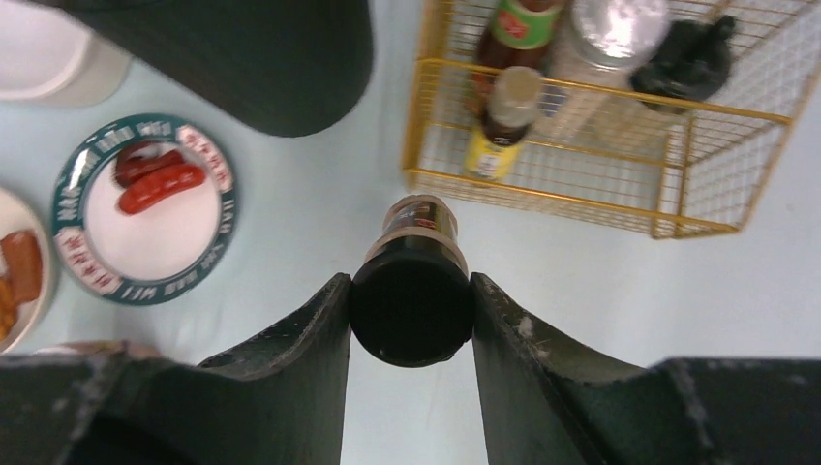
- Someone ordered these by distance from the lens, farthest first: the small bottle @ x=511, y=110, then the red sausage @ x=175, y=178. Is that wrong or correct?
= wrong
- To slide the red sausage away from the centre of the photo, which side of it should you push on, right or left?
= right
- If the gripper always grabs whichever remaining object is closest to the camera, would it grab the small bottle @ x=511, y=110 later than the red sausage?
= no
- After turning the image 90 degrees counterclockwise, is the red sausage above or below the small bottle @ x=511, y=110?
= below
